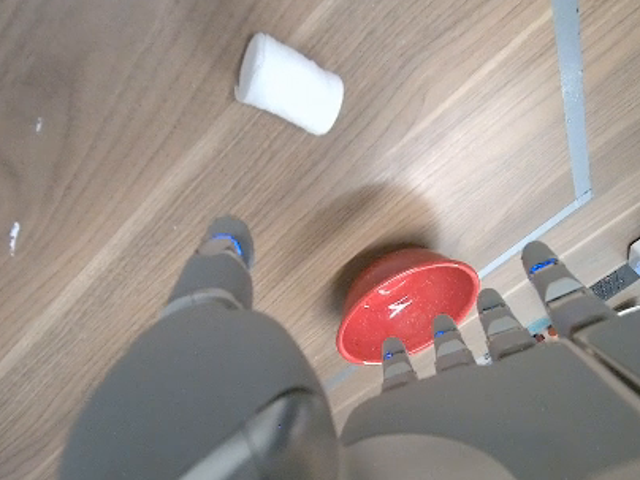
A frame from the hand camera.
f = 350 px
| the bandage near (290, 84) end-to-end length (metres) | 0.06 |
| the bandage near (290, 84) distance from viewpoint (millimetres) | 191 |
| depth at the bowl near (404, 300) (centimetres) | 43 |
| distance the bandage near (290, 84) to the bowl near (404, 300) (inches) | 11 |
